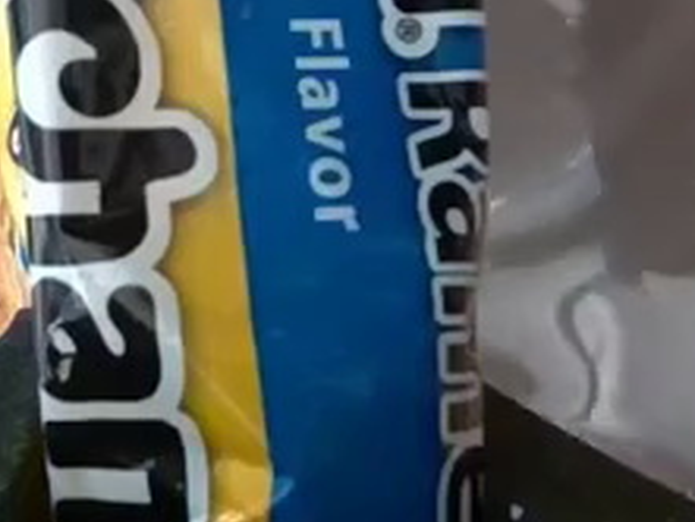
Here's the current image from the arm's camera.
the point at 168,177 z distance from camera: 7.1 cm
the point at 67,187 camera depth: 6.9 cm
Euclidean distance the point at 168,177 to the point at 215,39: 1.0 cm
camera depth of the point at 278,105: 7.2 cm
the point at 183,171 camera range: 7.1 cm
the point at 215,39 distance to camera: 7.1 cm
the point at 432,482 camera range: 7.5 cm
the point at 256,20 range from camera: 7.1 cm
